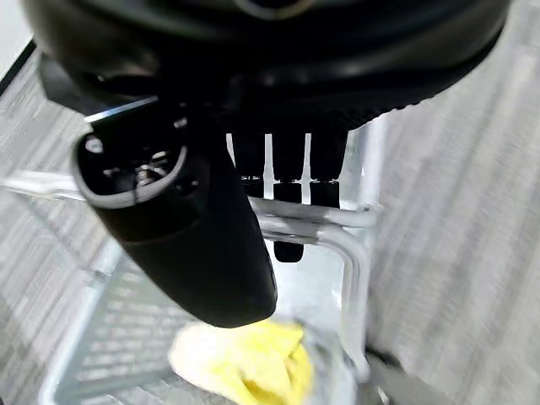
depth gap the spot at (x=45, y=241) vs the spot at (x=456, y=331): 55.1 centimetres
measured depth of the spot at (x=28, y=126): 144.3 centimetres
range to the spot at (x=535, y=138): 55.9 centimetres
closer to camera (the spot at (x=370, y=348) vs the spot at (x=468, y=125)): the spot at (x=370, y=348)
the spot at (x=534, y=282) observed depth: 47.9 centimetres
